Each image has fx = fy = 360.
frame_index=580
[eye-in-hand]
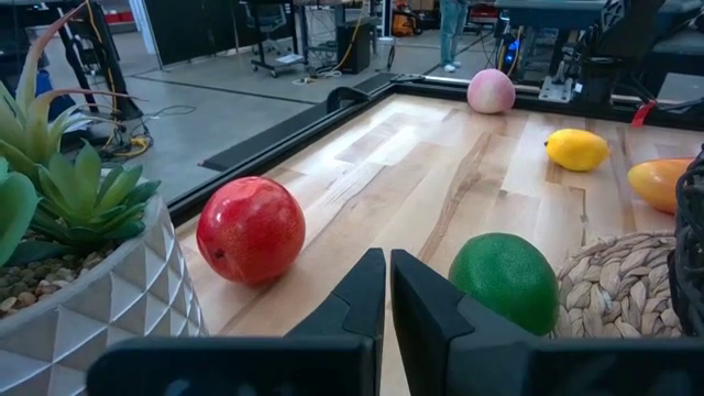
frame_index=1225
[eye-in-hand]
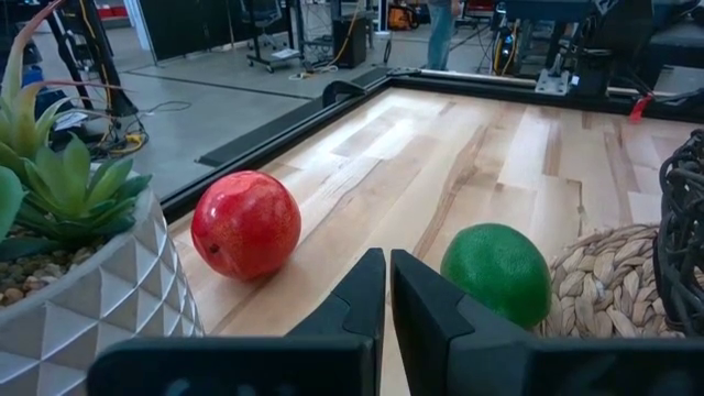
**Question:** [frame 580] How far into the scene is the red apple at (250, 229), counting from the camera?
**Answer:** Roughly 25.0 centimeters from the viewpoint.

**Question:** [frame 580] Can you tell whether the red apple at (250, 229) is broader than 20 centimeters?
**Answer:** Nope

